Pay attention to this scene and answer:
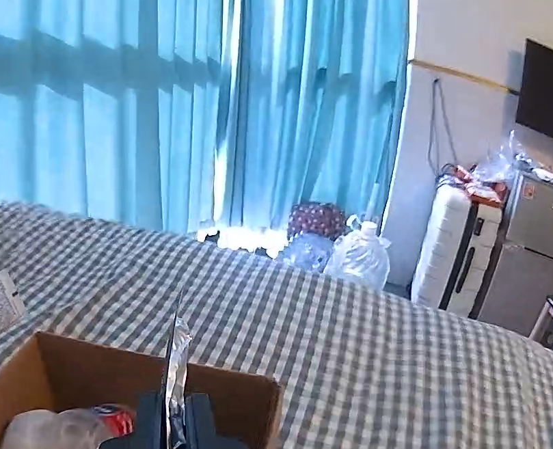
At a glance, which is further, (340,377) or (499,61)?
(499,61)

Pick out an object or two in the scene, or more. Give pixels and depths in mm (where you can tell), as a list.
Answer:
- silvery sheet (175, 382)
- checked bedspread (444, 382): 449 mm
- fridge (543, 239)

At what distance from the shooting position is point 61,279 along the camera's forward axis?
0.551 metres

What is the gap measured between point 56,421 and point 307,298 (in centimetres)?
37.0

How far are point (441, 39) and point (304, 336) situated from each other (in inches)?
76.25

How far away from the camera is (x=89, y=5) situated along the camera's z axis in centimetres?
105.4

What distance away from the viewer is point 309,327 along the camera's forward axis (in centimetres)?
51.9

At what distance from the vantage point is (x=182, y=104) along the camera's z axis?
1.745 m

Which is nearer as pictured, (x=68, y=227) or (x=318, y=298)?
(x=318, y=298)

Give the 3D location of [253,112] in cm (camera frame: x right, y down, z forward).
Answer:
(-10.3, -61.8, 228.3)

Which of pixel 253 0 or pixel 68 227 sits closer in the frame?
pixel 68 227

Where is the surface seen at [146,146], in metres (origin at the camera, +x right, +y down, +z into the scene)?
(-0.466, -0.298, 1.497)

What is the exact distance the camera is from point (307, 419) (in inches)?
15.65

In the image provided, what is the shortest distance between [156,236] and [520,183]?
1.585 m

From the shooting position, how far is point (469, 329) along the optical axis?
0.539 m

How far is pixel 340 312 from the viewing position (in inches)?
21.65

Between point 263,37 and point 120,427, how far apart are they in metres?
2.212

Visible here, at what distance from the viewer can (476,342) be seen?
51.2cm
